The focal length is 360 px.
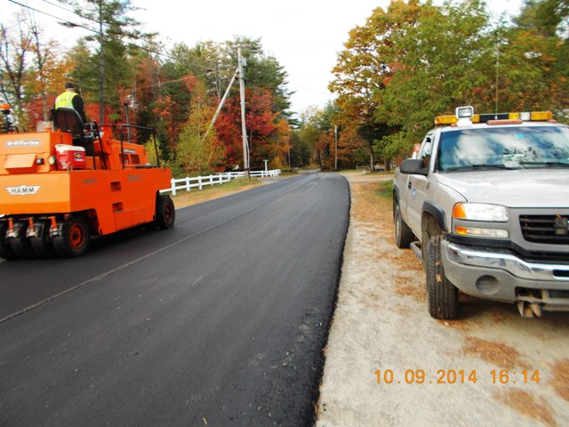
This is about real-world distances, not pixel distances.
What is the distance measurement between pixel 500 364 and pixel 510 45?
9.20 m

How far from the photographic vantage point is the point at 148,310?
4082 mm

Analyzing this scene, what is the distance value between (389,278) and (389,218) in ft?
17.5

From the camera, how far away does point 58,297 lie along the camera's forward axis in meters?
4.57

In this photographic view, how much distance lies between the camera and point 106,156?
25.6 feet

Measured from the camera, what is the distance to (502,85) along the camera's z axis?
9336 mm

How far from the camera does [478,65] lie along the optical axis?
9477mm

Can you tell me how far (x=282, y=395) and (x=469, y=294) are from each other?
5.95ft

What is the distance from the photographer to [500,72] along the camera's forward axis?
9.05m

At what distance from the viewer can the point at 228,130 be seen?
4162cm

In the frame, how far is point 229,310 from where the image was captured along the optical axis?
4000 millimetres

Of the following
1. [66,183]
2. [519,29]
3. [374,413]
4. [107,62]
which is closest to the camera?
[374,413]

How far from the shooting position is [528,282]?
2.85 m

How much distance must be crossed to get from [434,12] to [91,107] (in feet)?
128

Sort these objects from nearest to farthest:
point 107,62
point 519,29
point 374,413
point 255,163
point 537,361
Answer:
point 374,413 → point 537,361 → point 519,29 → point 107,62 → point 255,163

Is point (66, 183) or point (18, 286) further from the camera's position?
point (66, 183)

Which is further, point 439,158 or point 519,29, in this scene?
point 519,29

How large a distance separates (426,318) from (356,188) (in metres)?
17.7

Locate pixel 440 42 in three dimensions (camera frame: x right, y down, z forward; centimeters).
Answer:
(432, -474, 1000)

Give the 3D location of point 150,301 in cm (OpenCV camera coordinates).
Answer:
(-161, 105, 434)

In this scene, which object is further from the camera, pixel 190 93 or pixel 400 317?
pixel 190 93

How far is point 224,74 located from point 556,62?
4250 centimetres

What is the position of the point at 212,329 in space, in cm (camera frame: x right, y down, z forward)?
(-71, 114, 354)
